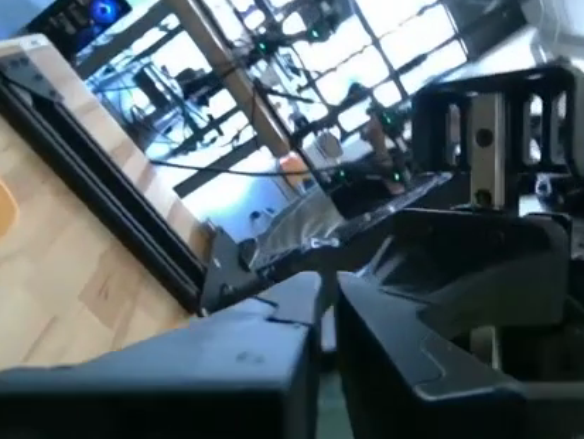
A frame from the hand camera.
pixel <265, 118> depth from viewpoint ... 1.65 metres
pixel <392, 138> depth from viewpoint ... 2.04 metres
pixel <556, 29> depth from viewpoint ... 3.72 metres
